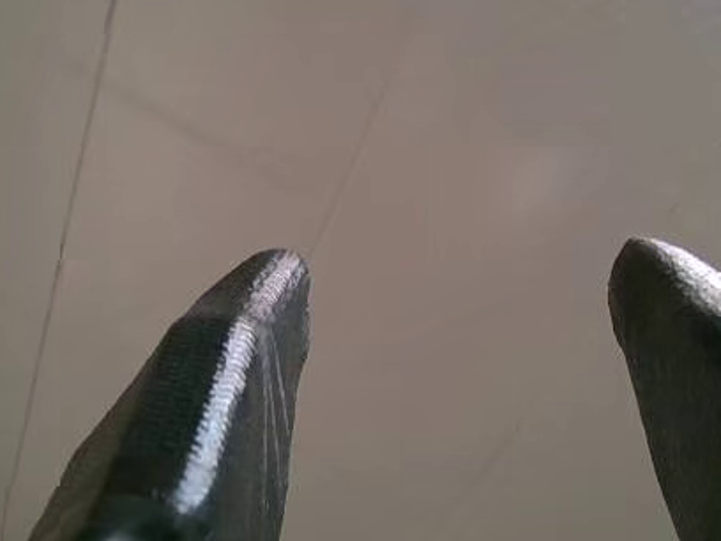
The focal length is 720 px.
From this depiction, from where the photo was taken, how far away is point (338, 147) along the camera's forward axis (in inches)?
18.32

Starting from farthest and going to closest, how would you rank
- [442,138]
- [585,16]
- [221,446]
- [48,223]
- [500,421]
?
1. [48,223]
2. [500,421]
3. [442,138]
4. [585,16]
5. [221,446]

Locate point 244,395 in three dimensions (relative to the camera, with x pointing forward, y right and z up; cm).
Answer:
(6.8, -1.1, -1.2)

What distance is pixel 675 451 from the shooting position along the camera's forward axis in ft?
0.26

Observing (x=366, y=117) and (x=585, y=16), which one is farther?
(x=366, y=117)

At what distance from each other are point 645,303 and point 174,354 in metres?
0.06

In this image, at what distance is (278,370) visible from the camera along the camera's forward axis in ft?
0.27

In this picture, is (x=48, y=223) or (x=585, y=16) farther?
(x=48, y=223)

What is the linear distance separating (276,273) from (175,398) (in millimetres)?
31

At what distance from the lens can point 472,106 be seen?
0.42 meters

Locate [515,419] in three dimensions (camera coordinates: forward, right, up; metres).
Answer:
(0.503, 0.109, -0.104)

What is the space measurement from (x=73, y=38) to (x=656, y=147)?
0.40 m

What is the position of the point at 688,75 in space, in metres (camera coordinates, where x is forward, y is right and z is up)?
(0.366, 0.176, 0.105)

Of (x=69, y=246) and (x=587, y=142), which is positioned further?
(x=69, y=246)

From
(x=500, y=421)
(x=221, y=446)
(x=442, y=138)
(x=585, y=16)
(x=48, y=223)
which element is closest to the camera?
(x=221, y=446)

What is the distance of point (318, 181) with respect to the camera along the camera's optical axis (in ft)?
1.59

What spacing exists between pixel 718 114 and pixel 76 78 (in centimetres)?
42.9

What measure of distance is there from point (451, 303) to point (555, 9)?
0.665 ft

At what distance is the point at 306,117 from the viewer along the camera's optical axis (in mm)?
464

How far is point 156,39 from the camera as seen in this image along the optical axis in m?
0.48

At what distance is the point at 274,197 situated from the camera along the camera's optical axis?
50.4 cm

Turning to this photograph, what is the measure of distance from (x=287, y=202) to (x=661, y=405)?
1.414ft

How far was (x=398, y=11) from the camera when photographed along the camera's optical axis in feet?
1.33
